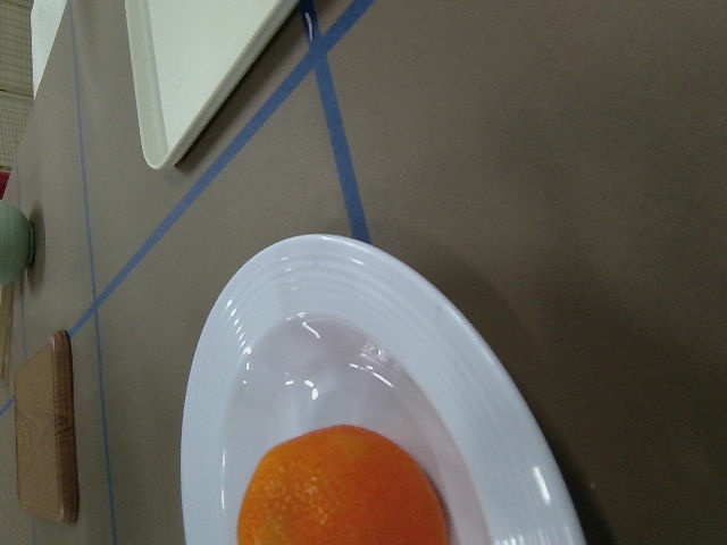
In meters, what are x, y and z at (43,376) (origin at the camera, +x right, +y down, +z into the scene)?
(-0.398, 0.131, 0.650)

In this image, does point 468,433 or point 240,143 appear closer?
point 468,433

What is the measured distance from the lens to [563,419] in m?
0.157

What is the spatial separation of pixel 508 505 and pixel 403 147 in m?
0.135

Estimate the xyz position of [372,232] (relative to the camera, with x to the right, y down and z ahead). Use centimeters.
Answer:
(0.3, -1.6, 22.3)

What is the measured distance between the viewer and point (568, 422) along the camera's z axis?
0.157 metres

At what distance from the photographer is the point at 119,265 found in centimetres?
47.8

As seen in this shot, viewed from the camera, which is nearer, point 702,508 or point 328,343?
point 702,508

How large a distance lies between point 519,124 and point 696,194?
5.8cm

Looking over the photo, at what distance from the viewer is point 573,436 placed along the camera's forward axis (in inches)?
6.11

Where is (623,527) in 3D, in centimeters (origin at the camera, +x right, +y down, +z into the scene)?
(7.1, 7.1, 14.4)

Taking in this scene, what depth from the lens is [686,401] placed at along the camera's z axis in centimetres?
13.3

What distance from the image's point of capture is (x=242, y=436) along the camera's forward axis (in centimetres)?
25.4

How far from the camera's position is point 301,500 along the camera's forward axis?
163 millimetres

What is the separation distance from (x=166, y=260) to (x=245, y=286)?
191 mm

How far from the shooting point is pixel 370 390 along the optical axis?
20.1cm

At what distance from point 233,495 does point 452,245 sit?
16.5cm

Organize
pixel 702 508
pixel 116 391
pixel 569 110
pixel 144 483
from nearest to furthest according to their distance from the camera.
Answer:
pixel 702 508 → pixel 569 110 → pixel 144 483 → pixel 116 391

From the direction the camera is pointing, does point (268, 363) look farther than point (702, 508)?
Yes

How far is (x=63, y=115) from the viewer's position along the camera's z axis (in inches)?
25.78

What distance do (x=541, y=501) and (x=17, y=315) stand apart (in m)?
0.991

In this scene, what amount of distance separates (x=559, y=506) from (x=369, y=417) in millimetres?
90

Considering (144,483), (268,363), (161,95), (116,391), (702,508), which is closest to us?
(702,508)
